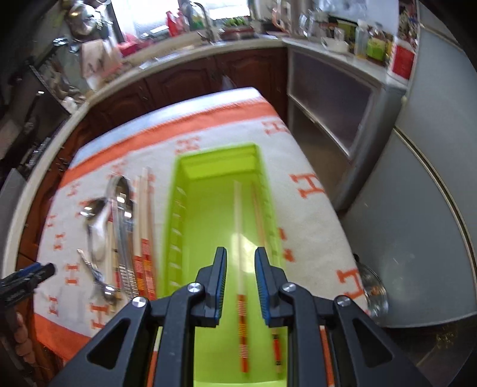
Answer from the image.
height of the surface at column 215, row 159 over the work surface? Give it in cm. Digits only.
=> 3
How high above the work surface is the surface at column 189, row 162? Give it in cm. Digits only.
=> 3
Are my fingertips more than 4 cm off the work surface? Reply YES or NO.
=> YES
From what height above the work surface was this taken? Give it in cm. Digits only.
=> 20
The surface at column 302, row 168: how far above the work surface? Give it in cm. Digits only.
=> 0
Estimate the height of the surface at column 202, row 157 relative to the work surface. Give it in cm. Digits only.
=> 4
